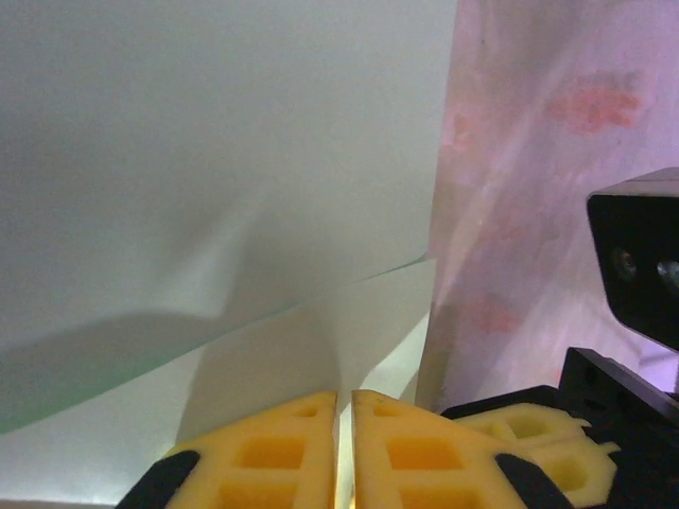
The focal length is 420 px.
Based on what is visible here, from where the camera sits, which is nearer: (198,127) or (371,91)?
(198,127)

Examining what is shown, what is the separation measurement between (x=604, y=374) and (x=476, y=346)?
4.0 centimetres

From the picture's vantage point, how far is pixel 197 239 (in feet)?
0.211

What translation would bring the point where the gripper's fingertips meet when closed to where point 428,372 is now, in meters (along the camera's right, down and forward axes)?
(0.026, 0.007, 0.032)

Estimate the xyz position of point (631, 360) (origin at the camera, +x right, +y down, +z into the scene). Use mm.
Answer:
(321, 116, 454)

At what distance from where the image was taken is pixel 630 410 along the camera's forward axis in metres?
0.119

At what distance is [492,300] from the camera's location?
0.151 metres

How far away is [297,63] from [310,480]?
0.217 ft

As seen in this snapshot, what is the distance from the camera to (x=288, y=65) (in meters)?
0.070

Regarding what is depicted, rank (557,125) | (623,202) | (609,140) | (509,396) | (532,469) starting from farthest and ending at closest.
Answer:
(609,140) → (557,125) → (509,396) → (623,202) → (532,469)

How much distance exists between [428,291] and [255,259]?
0.059 metres

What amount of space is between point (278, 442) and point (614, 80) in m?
0.229

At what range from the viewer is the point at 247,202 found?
0.228ft

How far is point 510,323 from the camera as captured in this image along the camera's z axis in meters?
0.169

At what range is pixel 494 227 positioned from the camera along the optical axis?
140 millimetres

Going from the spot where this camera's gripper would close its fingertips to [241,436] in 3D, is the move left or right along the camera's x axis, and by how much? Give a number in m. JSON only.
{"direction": "left", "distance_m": 0.018}

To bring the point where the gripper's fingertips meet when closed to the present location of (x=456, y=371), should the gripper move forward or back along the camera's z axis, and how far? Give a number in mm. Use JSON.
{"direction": "forward", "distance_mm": 47}

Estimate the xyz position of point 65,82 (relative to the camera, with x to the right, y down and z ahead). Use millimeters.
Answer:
(-33, -20, 49)

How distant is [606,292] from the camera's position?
0.422ft

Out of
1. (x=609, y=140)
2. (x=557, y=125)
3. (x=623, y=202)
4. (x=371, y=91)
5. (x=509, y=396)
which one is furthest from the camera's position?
(x=609, y=140)

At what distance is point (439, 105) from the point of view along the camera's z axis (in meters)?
0.103

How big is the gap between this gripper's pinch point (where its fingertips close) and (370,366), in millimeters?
10

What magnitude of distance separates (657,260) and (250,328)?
0.101m

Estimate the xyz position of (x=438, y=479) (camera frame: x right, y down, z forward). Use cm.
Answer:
(1.4, 3.2, 5.8)

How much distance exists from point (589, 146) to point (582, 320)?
4.51 inches

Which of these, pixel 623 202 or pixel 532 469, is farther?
pixel 623 202
